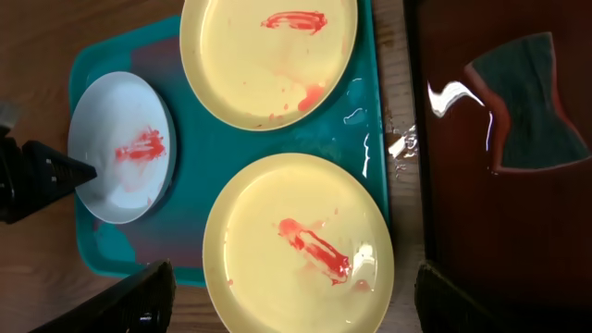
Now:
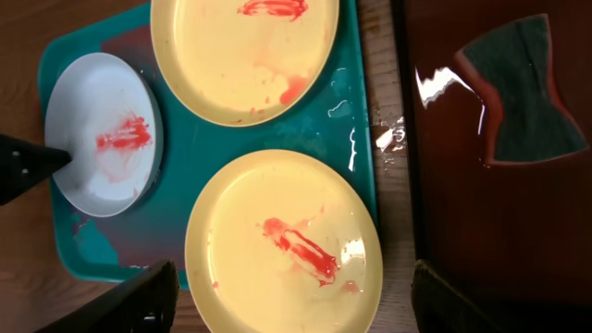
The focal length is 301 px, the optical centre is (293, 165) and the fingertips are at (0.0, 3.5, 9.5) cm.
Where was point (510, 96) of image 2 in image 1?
[517, 107]
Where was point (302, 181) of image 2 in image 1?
[318, 184]
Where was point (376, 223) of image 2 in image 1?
[388, 225]
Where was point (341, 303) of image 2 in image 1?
[353, 302]
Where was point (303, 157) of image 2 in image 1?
[320, 161]
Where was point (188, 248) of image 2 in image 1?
[205, 246]
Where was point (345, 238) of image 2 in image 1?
[358, 238]
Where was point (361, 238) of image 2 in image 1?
[373, 239]
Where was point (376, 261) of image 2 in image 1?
[388, 262]
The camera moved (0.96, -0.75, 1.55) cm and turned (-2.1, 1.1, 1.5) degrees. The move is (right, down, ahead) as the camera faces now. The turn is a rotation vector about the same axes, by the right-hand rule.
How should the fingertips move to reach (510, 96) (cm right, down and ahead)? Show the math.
Match in image 1: (517, 107)
Lens distortion: small
Without the rotation = (517, 107) rotated by (2.1, -1.1, -1.5) degrees = (508, 91)
Shift in y = 91 - 96 = -5 px, too small to triangulate
Estimated depth ≈ 21.0 cm
Right of the camera ≈ 15.4 cm
Down from the camera ≈ -4.8 cm
Offset = (right, down, depth) - fingertips = (15.4, -4.8, 21.0) - (0.0, 3.5, 9.5) = (15.4, -8.3, 11.5) cm
Between the fingers? no
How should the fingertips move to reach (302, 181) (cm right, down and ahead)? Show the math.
Match in image 1: (318, 184)
Lens distortion: small
Without the rotation = (318, 184) rotated by (2.1, -1.1, -1.5) degrees = (312, 172)
Shift in x = 312 - 302 = 10 px
Pixels from centre = 312 - 293 = 19 px
Depth = (focal length × move right - pixels from centre × move ahead) / shift = (301 × 0.96 - 19 × 1.55) / 10 = (288.96 - 29.45) / 10 = 259.51 / 10 = 26.0 cm
Right of the camera = (x - centre x) × depth / focal length = (302 - 293) × 26.0 / 301 = 0.8 cm
Down from the camera = (y - centre y) × depth / focal length = (181 - 165) × 26.0 / 301 = 1.4 cm
Offset = (right, down, depth) - fingertips = (0.8, 1.4, 26.0) - (0.0, 3.5, 9.5) = (0.8, -2.1, 16.5) cm
Between the fingers? no
